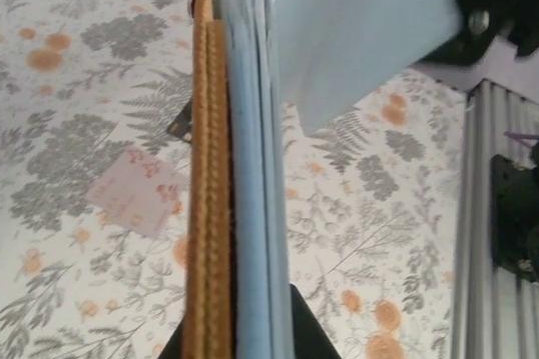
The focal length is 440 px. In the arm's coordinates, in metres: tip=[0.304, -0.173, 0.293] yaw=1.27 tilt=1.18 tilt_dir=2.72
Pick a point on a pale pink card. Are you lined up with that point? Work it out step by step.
Pale pink card: at (138, 190)
Where the gripper would land, going straight down: below the picture
Error right in the picture ≈ -0.041 m
Error up in the picture ≈ 0.228 m
Picture right, in the arm's axes = (cos(yaw), sin(yaw)) = (cos(1.27), sin(1.27)) = (0.296, 0.955)
Picture up, in the arm's axes = (-sin(yaw), cos(yaw)) = (-0.955, 0.296)
Move = error right × picture right + error up × picture up = -0.041 × (0.296, 0.955) + 0.228 × (-0.955, 0.296) = (-0.230, 0.028) m
Target = tip + move = (0.304, -0.173) + (-0.230, 0.028) = (0.074, -0.145) m
Length of the move = √((-0.230)² + 0.028²) = 0.232 m
Lined up (within 0.02 m)? 0.232 ≥ 0.02, so no
